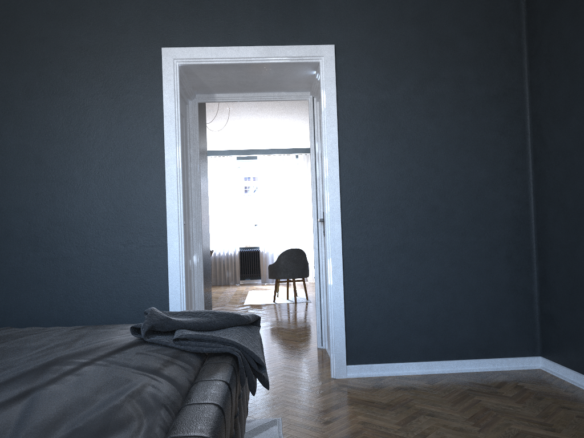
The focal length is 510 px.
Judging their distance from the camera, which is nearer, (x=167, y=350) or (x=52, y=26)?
(x=167, y=350)

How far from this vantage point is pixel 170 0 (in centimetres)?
346

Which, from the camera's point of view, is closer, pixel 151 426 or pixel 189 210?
pixel 151 426

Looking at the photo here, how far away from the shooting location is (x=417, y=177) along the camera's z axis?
350 cm

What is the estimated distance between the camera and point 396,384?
10.6ft

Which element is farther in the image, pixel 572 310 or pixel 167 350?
pixel 572 310

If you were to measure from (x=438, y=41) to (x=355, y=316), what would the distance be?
2.00 m

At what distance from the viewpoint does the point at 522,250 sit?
3528mm

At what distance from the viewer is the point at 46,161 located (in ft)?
11.1

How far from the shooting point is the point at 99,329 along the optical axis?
80.7 inches

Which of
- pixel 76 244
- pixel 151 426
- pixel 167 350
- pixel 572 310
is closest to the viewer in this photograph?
pixel 151 426

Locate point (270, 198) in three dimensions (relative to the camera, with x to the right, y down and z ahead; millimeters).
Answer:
(-462, -624, 10925)

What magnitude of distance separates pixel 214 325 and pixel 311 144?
2724mm

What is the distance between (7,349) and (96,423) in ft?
2.73

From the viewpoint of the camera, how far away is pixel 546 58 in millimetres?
3322

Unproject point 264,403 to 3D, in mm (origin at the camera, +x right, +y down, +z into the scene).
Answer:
(-162, 1031, 2954)

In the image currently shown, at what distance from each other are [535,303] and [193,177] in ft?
9.30

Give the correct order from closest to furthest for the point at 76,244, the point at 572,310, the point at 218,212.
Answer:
the point at 572,310 < the point at 76,244 < the point at 218,212

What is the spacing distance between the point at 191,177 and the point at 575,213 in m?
2.89

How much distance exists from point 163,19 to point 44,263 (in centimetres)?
184

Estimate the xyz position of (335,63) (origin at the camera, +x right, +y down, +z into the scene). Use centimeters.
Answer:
(30, -112, 347)

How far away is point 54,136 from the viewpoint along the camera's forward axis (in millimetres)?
3400

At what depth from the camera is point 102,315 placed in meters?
3.39
